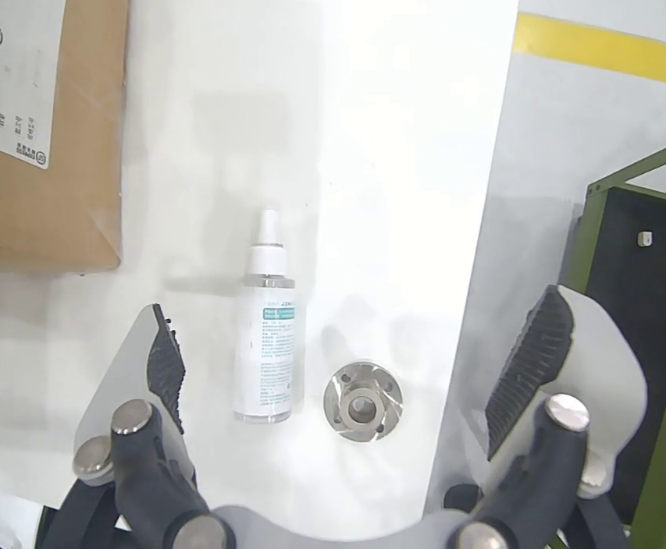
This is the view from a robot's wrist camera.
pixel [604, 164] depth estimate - 82.6 centimetres
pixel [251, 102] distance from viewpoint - 28.5 centimetres
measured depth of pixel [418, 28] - 27.0 centimetres
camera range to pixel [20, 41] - 19.9 centimetres
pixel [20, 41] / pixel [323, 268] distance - 21.2 centimetres
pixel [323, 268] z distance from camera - 27.5 centimetres
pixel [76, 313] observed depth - 29.9 centimetres
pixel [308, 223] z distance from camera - 27.8 centimetres
